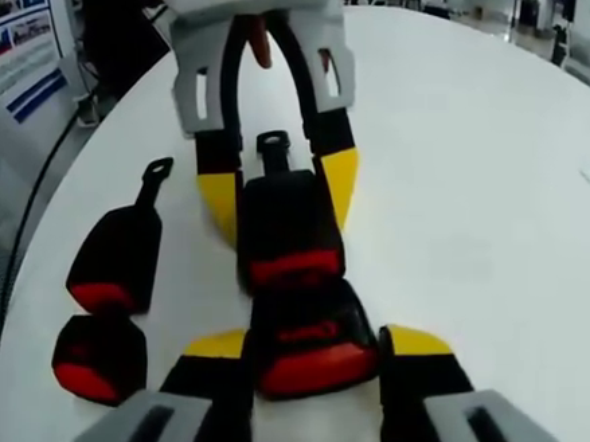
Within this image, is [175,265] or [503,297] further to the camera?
[175,265]

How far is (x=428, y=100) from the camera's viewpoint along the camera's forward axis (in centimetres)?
29.1

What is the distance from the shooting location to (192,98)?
13.1cm

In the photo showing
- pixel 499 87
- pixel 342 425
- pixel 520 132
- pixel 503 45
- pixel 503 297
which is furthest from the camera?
pixel 503 45

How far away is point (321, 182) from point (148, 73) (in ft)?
2.032

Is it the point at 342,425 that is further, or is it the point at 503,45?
the point at 503,45

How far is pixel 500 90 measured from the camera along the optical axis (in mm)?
320

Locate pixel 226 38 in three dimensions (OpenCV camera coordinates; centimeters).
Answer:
(-3.6, -9.1, 11.7)

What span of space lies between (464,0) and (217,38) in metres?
6.331

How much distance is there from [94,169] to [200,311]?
9.38 inches

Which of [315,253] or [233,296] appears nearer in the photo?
[315,253]

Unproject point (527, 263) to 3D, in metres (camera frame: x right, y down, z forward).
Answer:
(0.146, 0.030, 0.133)

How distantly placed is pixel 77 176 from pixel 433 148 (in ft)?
1.255

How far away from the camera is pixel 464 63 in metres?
0.412

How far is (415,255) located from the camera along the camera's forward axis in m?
0.152

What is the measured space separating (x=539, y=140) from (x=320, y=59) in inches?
11.10

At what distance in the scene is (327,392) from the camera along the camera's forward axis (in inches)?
4.26

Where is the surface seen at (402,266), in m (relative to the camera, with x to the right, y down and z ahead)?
(0.060, 0.026, 0.149)

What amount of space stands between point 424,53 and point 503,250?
1.603ft

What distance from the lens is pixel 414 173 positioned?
20.1 centimetres

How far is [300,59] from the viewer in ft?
0.426

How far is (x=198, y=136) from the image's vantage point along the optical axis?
5.49 inches

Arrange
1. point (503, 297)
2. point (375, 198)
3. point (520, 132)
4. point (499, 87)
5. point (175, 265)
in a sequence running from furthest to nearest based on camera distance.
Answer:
point (499, 87) > point (520, 132) > point (375, 198) > point (175, 265) > point (503, 297)
